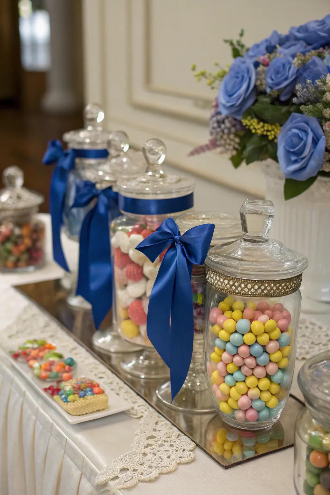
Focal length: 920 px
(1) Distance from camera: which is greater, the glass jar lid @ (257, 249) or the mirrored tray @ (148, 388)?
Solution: The mirrored tray.
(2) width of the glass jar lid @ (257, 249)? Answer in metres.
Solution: ~0.113 m.
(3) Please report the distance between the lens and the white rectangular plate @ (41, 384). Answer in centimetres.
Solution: ~128.3 cm.
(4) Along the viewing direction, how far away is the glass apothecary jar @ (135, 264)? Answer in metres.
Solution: ~1.283 m.
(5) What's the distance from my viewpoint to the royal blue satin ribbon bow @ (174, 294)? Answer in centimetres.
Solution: ~116.2 cm.
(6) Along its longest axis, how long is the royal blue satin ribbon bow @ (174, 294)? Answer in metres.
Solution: ~0.228 m.
